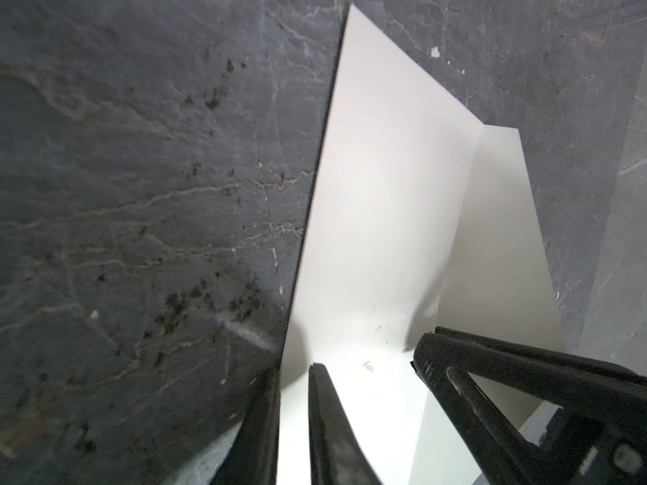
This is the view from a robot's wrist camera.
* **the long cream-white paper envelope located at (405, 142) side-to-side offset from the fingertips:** 4.9 cm to the right
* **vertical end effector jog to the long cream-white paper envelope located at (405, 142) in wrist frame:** 6.7 cm up
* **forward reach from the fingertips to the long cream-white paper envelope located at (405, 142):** 5.8 cm
